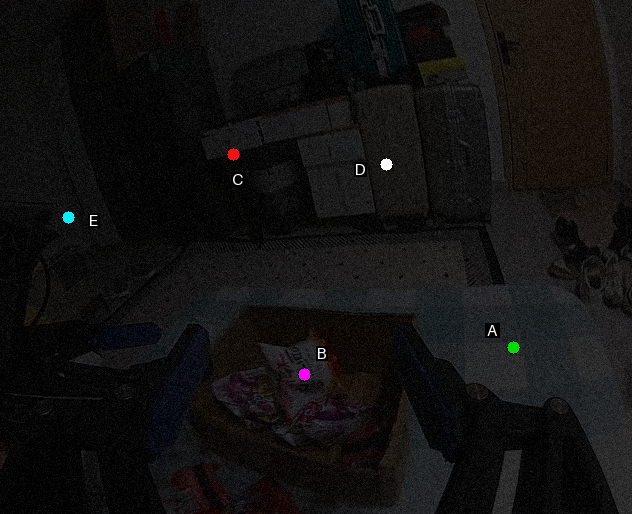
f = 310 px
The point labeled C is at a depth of 2.15 meters.
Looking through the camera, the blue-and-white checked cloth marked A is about 0.34 meters away.
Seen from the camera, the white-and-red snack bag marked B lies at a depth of 0.31 meters.
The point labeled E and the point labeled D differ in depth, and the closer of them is the point labeled D.
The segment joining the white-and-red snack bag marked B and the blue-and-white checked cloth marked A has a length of 0.28 meters.
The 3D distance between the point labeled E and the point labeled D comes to 3.52 meters.
